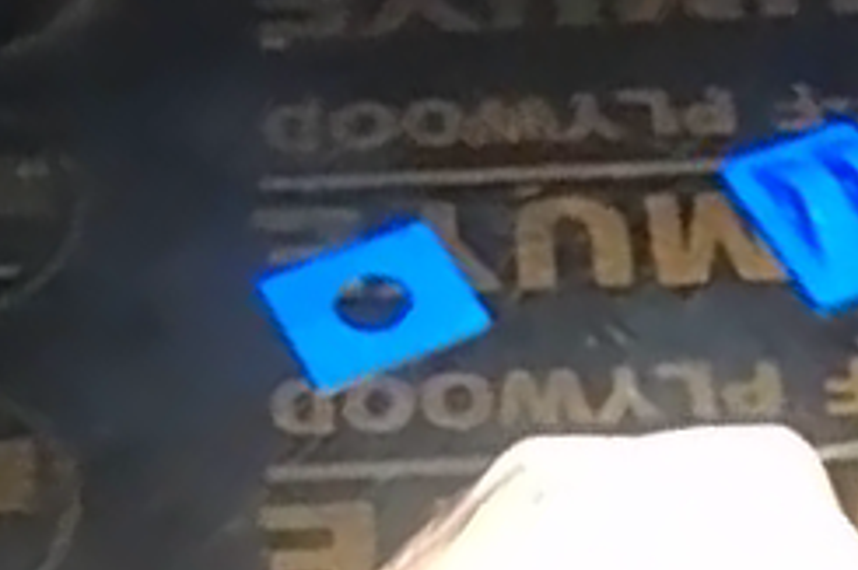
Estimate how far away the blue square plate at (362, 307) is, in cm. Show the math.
Endpoints: (283, 341), (464, 270)
Physical span ~ 4.3 cm
Span in the image = sqrt((464 - 283)**2 + (341 - 270)**2) = 194 px
Focal length ~ 2160 px
Distance = focal length * physical span / span in the image = 2160 * 4.3 / 194 = 47.9 cm
